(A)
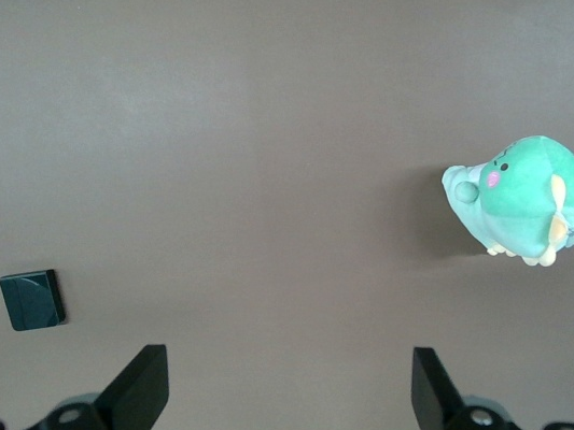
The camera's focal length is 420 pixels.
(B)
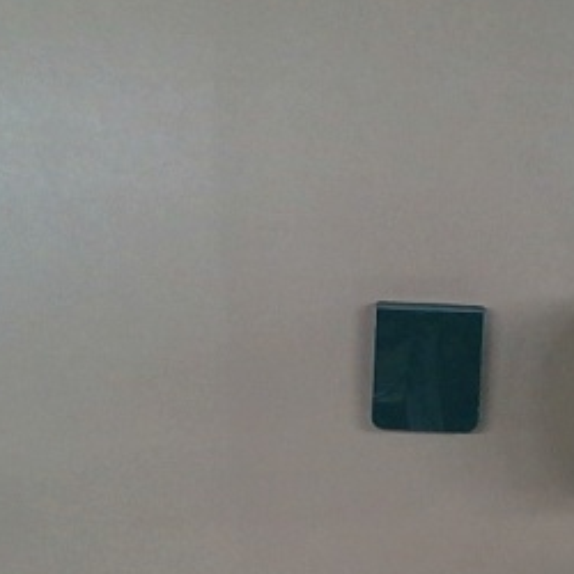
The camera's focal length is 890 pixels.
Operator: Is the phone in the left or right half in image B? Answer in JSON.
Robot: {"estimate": "right"}
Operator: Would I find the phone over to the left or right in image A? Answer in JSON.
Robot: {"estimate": "left"}
